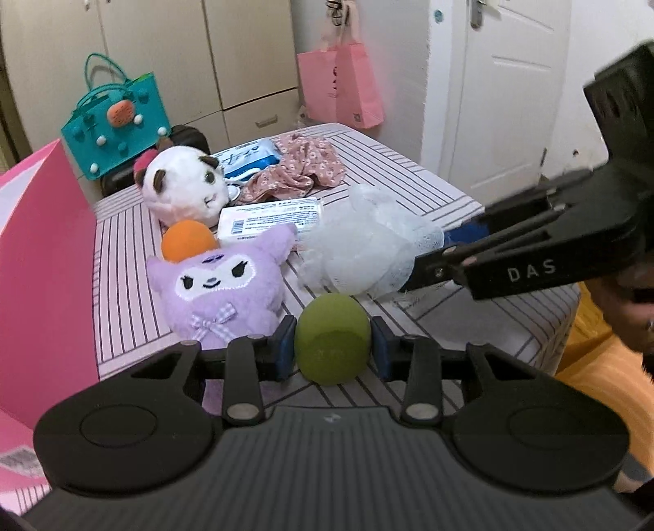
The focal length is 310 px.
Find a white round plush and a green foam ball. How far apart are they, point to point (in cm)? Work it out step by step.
White round plush: pixel (184, 188), depth: about 20.8 cm
Green foam ball: pixel (332, 337), depth: about 13.1 cm
Gap in the image plane: about 14.0 cm
Depth gap = 20.8 - 13.1 = 7.7 cm
Distance = sqrt(gap in the image plane^2 + depth gap^2) = sqrt(14.0^2 + 7.7^2) = 16.0 cm
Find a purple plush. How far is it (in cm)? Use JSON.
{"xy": [223, 286], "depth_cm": 15.2}
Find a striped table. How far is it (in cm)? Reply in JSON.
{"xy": [429, 180], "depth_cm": 30.2}
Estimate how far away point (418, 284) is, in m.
0.171
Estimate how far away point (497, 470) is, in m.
0.038
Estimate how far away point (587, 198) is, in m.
0.115
